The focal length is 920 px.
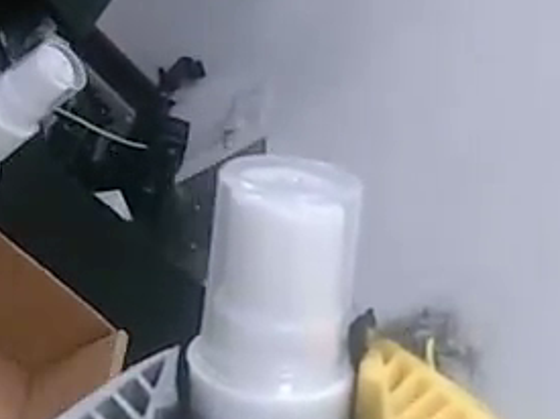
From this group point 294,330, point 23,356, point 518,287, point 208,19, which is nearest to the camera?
point 294,330

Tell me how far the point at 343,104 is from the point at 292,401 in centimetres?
110.2

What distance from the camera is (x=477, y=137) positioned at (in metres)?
1.00

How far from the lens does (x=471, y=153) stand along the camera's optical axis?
3.293 ft

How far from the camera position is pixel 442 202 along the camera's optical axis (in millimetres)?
1018

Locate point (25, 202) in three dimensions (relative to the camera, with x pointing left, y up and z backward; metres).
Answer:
(0.133, 0.004, -0.492)

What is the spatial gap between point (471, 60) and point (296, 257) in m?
0.96

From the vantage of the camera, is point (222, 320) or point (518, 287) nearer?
point (222, 320)

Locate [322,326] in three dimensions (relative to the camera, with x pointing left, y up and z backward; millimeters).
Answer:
(-6, -15, -119)

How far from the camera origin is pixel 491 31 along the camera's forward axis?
40.40 inches

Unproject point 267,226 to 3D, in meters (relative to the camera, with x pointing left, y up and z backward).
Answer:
(0.002, -0.002, -0.114)

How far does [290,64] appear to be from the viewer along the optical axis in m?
1.32

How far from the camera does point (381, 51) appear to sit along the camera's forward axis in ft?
3.85

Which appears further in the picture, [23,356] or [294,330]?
[23,356]

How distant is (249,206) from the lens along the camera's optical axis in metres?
0.12

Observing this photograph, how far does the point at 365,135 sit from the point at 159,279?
2.079ft

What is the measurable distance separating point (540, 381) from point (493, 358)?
0.202 ft

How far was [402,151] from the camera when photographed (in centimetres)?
109.3

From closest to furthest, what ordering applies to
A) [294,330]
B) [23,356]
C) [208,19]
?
[294,330] < [23,356] < [208,19]

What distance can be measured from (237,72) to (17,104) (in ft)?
3.79

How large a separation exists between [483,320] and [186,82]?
2.363 ft

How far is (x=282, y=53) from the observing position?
1.34 meters

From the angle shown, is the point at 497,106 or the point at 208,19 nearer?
the point at 497,106
